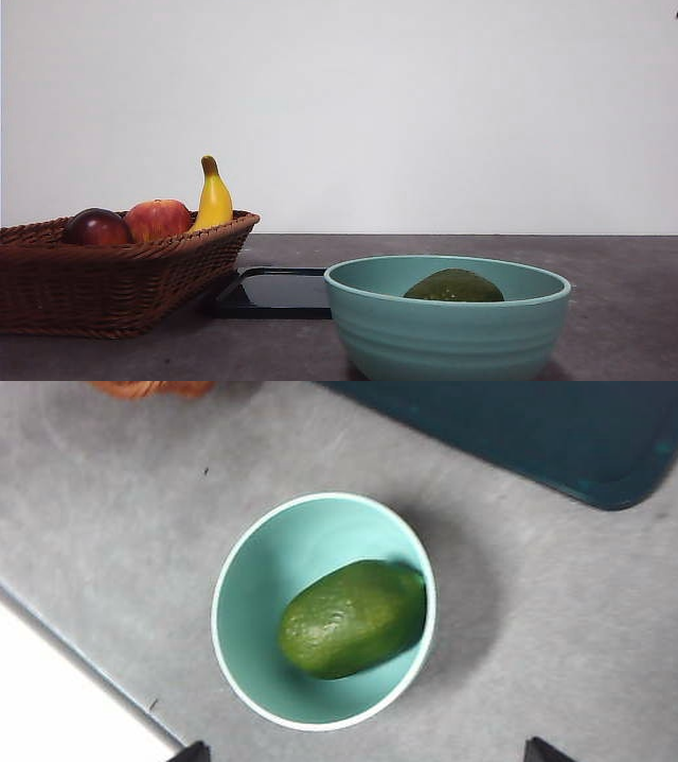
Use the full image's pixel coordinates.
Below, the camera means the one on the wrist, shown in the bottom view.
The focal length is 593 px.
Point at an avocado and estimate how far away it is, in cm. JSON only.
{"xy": [352, 620], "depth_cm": 29.2}
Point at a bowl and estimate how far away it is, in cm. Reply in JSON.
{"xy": [249, 578], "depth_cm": 32.6}
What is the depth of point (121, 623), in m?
0.40
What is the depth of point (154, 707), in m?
0.38
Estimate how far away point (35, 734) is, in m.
0.41
